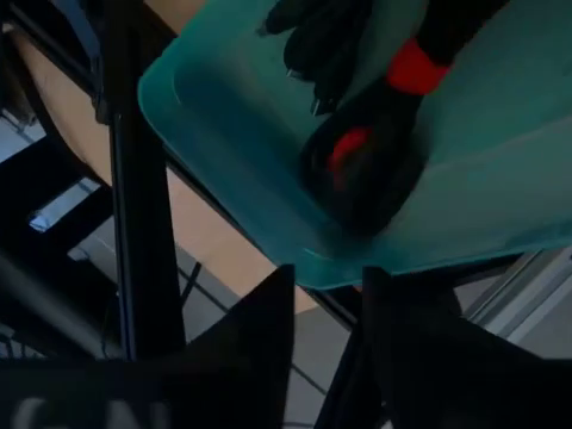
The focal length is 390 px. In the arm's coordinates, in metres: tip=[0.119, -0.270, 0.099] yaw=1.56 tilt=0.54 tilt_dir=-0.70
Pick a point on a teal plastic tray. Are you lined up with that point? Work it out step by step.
Teal plastic tray: pixel (548, 124)
Going straight down, the gripper lands at: (403, 105)
Error right in the image ≈ 0.063 m
Error up in the image ≈ 0.003 m
Image right, in the arm's axes = (cos(yaw), sin(yaw)) = (cos(1.56), sin(1.56)) = (0.011, 1.000)
Image up, in the arm's axes = (-sin(yaw), cos(yaw)) = (-1.000, 0.011)
Move = error right × image right + error up × image up = 0.063 × (0.011, 1.000) + 0.003 × (-1.000, 0.011) = (-0.002, 0.063) m
Target = tip + move = (0.119, -0.270) + (-0.002, 0.063) = (0.117, -0.207) m
Length of the move = √((-0.002)² + 0.063²) = 0.063 m
Lined up (within 0.02 m)? 0.063 ≥ 0.02, so no
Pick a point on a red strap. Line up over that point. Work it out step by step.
Red strap: pixel (416, 75)
Going straight down, the gripper lands at: (403, 105)
Error right in the image ≈ 0.003 m
Error up in the image ≈ 0.015 m
Image right, in the arm's axes = (cos(yaw), sin(yaw)) = (cos(1.56), sin(1.56)) = (0.011, 1.000)
Image up, in the arm's axes = (-sin(yaw), cos(yaw)) = (-1.000, 0.011)
Move = error right × image right + error up × image up = 0.003 × (0.011, 1.000) + 0.015 × (-1.000, 0.011) = (-0.015, 0.003) m
Target = tip + move = (0.119, -0.270) + (-0.015, 0.003) = (0.104, -0.267) m
Length of the move = √((-0.015)² + 0.003²) = 0.015 m
Lined up to begin with (within 0.02 m)? 0.015 < 0.02, so yes
